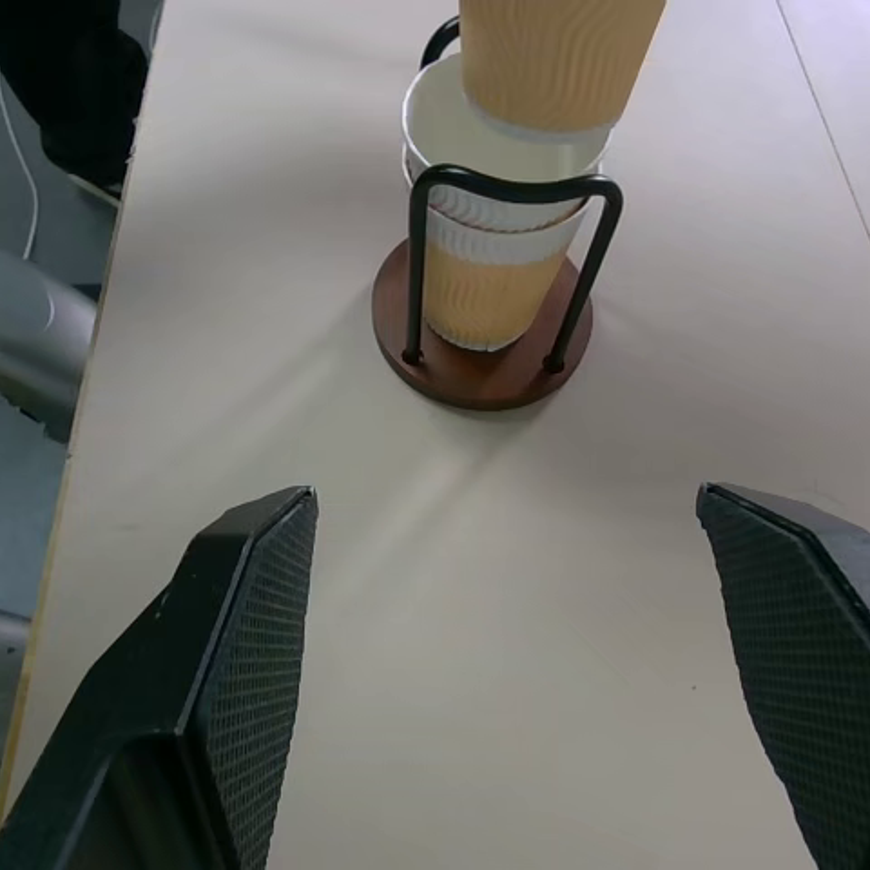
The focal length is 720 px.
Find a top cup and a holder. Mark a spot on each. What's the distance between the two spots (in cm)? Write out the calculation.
Top cup: at (548, 64), depth ≈ 18.9 cm
Holder: at (504, 379), depth ≈ 31.1 cm
Offset in the image plane ≈ 7.5 cm
Depth offset = 31.1 − 18.9 = 12.2 cm
Straight-line distance = √(offset in the image plane² + depth offset²) = √(7.5² + 12.2²) = 14.3 cm
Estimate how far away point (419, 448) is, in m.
0.315
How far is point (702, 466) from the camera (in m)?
0.319
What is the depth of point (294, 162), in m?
0.382
